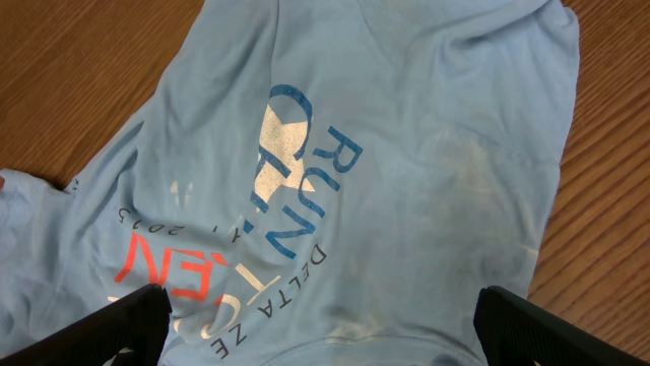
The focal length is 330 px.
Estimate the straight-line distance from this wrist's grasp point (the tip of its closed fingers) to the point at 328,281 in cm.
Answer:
16.8

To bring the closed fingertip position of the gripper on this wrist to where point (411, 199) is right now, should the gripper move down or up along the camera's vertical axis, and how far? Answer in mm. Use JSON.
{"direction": "up", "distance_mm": 21}

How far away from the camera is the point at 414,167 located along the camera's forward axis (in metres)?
0.248

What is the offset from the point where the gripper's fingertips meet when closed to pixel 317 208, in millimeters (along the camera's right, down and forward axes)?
(-4, -13, 166)

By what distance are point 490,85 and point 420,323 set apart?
18.2cm

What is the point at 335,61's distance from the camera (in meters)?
0.263

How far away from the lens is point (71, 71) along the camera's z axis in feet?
1.027

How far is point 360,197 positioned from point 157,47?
0.742 ft

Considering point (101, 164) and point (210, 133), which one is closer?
point (210, 133)

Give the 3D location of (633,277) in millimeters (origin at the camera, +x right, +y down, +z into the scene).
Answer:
(207, 63, 217)

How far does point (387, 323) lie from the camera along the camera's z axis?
0.247 meters

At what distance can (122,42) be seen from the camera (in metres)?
0.303

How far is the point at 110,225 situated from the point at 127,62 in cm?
15.0

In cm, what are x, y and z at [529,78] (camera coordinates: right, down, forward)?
(14.9, -7.4, 23.4)

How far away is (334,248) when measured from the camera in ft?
0.844

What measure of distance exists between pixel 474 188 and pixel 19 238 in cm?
41.5

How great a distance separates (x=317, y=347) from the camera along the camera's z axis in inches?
10.12

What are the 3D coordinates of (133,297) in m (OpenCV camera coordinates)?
(-0.046, 0.028, 0.080)

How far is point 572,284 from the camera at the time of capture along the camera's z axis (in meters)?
0.224

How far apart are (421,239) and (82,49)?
354 millimetres

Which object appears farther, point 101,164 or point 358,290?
point 101,164

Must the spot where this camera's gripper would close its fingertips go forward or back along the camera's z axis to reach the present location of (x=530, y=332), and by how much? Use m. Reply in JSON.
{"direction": "back", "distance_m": 0.023}

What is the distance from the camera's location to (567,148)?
228mm

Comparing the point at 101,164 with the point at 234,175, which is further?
the point at 101,164

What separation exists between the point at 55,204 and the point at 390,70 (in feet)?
1.081
